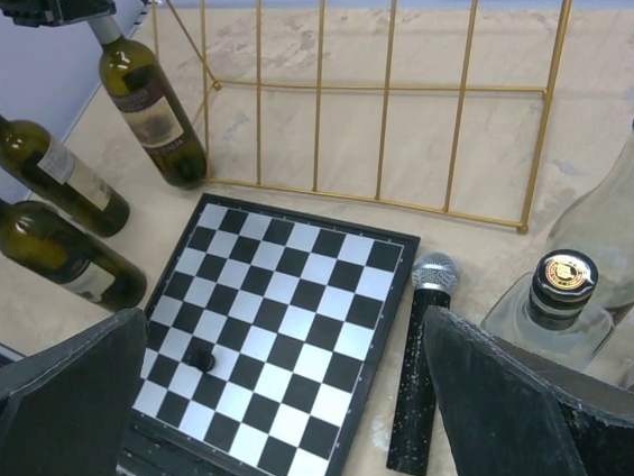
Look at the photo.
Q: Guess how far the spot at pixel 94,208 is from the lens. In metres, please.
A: About 0.68 metres from the camera.
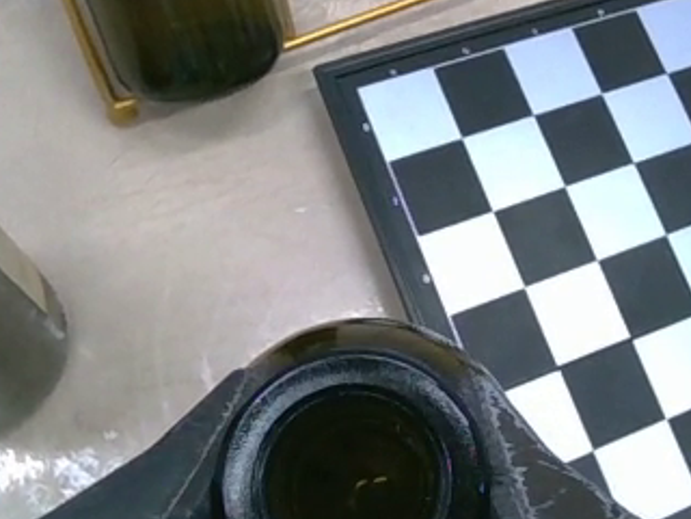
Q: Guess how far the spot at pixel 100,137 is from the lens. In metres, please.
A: About 0.41 metres from the camera.
